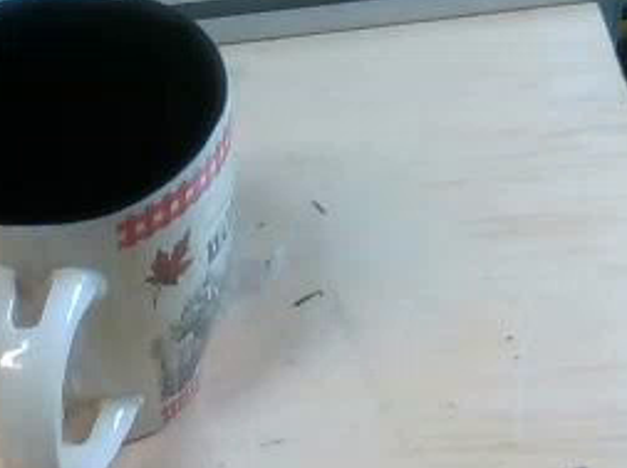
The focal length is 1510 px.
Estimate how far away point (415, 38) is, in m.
0.533
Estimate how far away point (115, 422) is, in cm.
39.3
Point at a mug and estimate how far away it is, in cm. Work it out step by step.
Pixel: (55, 127)
Endpoints: (10, 1), (175, 417)
Apparent span = √((175 - 10)² + (417 - 1)²) = 448 px
Actual span ≈ 12.2 cm
Depth = focal length × actual span / apparent span = 1510 × 12.2 / 448 = 41.1 cm
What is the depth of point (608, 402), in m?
0.414
